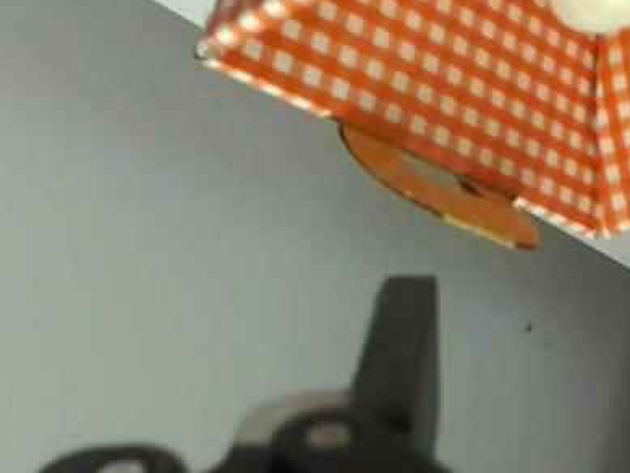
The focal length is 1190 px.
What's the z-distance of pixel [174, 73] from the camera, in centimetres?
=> That's 60.2 cm.
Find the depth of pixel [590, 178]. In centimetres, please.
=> About 42.2 cm.
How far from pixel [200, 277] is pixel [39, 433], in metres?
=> 0.108 m
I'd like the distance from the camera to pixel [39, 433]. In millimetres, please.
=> Depth: 530 mm.
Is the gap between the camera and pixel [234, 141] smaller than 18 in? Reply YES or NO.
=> NO.
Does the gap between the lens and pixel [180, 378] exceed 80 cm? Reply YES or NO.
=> NO.
